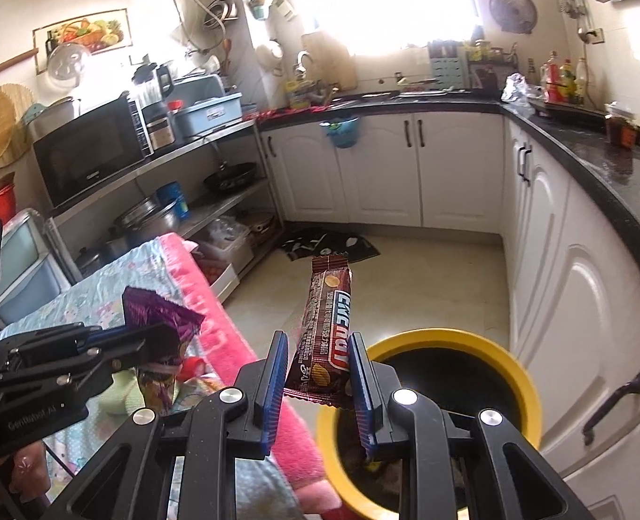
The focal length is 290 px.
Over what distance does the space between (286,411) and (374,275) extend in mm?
1108

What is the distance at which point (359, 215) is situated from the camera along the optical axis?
1.564 metres

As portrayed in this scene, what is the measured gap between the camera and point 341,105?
132.9cm

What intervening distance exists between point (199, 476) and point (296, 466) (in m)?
0.230

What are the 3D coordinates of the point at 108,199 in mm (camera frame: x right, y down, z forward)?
(-1034, -310, 1118)

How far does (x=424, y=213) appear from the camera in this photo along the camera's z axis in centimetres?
138.0

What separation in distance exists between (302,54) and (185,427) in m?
1.806

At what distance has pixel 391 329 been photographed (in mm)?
1059

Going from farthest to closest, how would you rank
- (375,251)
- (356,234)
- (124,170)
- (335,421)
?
(356,234), (375,251), (124,170), (335,421)

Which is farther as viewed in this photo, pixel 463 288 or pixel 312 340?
pixel 463 288

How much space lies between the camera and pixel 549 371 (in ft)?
1.154

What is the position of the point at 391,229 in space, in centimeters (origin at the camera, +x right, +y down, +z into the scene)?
(39.0, -16.6, 152.8)

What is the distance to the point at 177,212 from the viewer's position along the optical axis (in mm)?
1228

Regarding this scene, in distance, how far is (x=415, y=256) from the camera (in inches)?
55.41

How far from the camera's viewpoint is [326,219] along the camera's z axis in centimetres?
168.3

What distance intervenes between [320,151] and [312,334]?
4.702 feet

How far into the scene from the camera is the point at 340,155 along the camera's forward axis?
1390mm

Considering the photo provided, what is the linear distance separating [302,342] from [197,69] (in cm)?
172.2

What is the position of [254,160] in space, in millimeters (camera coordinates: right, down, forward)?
(-385, -595, 1613)

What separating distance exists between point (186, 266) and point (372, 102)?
115.7 cm

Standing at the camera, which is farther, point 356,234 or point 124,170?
point 356,234

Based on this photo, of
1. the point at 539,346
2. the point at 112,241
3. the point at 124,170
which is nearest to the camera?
the point at 539,346
